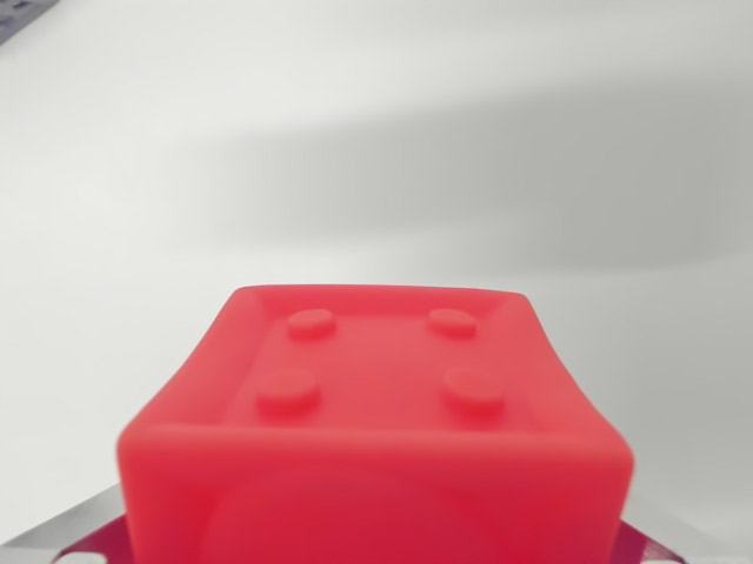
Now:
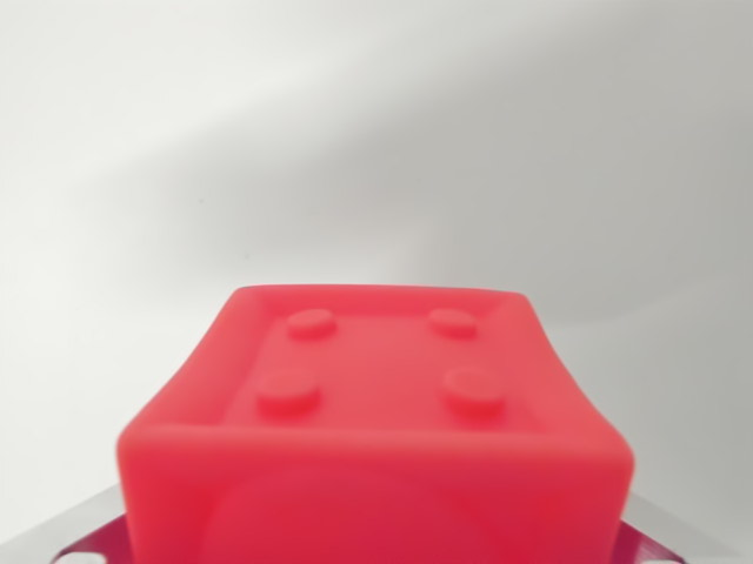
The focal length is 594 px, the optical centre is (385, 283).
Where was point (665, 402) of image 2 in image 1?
[697, 472]
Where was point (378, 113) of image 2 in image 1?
[571, 235]
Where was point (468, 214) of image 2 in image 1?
[608, 315]
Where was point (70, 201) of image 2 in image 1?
[341, 239]
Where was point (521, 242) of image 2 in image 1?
[637, 342]
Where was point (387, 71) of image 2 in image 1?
[587, 210]
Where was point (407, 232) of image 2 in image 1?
[563, 316]
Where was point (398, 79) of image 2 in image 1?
[592, 217]
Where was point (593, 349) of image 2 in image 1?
[661, 425]
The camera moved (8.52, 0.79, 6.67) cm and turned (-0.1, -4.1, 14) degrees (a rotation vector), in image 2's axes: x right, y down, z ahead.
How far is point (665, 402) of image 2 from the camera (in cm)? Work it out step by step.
In image 1: (697, 472)
Lens distortion: small
Without the rotation = (697, 472) rotated by (0.1, 4.1, -14) degrees = (792, 389)
Shift in x = 792 − 665 = 127 px
Pixels from centre = 792 − 385 = 407 px
Depth = (focal length × move right − pixels from centre × move ahead) / shift = (594 × 8.52 − 407 × 6.67) / 127 = (5060.88 − 2714.69) / 127 = 2346.19 / 127 = 18.5 cm
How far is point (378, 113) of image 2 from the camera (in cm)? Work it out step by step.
In image 1: (571, 235)
Lens distortion: small
Without the rotation = (571, 235) rotated by (0.1, 4.1, -14) degrees = (601, 183)
Shift in x = 601 − 378 = 223 px
Pixels from centre = 601 − 385 = 216 px
Depth = (focal length × move right − pixels from centre × move ahead) / shift = (594 × 8.52 − 216 × 6.67) / 223 = (5060.88 − 1440.72) / 223 = 3620.16 / 223 = 16.2 cm
